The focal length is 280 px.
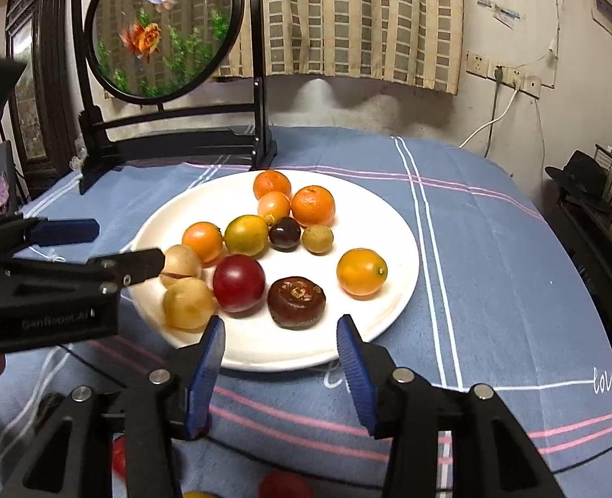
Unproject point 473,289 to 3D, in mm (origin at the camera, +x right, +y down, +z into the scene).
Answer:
(153, 36, 221)

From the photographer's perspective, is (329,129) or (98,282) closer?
(98,282)

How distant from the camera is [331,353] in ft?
0.509

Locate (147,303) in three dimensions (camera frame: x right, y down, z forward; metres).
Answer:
(-0.116, 0.041, 0.182)

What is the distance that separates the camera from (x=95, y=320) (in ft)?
0.284

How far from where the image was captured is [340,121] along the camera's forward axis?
971 millimetres

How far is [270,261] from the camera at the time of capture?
25.5 centimetres

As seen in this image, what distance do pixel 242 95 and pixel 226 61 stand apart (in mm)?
200

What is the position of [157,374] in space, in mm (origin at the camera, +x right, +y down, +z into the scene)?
(-44, 38, 70)

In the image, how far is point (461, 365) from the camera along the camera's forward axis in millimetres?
169

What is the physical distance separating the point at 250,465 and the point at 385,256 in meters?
0.199

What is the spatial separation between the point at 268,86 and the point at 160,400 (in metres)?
1.071

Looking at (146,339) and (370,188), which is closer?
(146,339)

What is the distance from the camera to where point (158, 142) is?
1.353 ft

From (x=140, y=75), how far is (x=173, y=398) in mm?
480

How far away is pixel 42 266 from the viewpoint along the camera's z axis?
2.83 inches

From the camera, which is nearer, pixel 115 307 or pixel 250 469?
pixel 115 307

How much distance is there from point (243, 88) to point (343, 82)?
1.230 feet

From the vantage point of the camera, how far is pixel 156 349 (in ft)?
0.595

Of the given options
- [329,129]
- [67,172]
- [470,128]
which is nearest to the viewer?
[329,129]

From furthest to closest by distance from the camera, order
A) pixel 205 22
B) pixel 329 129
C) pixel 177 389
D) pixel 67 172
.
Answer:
pixel 67 172
pixel 329 129
pixel 205 22
pixel 177 389

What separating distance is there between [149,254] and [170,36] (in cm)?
37.4

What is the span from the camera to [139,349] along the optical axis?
0.179 m
